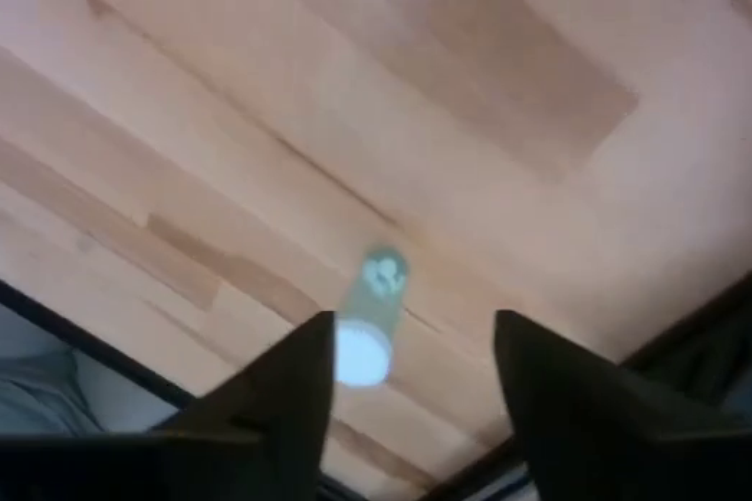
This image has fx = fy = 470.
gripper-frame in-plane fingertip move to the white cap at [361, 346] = 1.8 centimetres to the left and 3.4 centimetres down.
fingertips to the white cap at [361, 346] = 6.5 centimetres.
